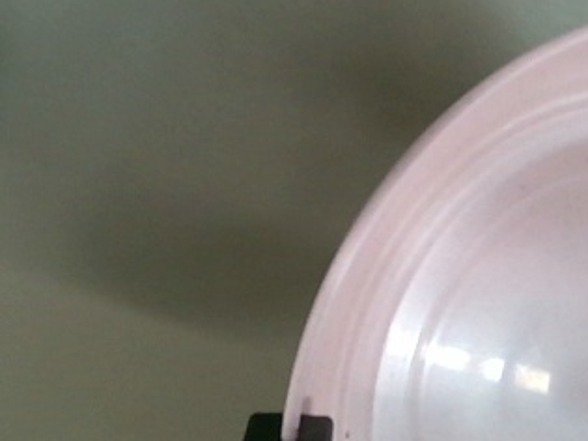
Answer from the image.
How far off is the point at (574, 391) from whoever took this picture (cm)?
17.8 centimeters.
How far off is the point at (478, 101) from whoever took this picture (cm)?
15.1 centimeters.
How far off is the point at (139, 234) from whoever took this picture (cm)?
34.7 centimeters.
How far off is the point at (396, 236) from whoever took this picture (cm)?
16.2 centimeters.
